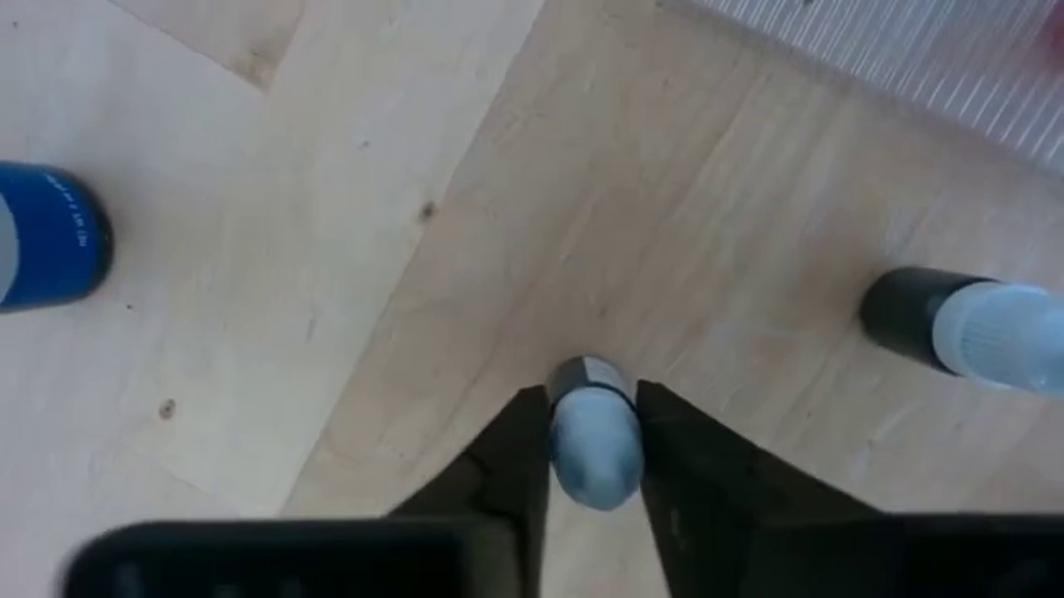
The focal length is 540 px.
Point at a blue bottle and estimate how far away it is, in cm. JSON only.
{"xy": [47, 236], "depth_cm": 11.3}
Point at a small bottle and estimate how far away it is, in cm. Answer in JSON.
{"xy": [594, 447], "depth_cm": 8.7}
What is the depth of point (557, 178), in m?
0.121
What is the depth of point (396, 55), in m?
0.119
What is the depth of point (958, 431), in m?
0.123
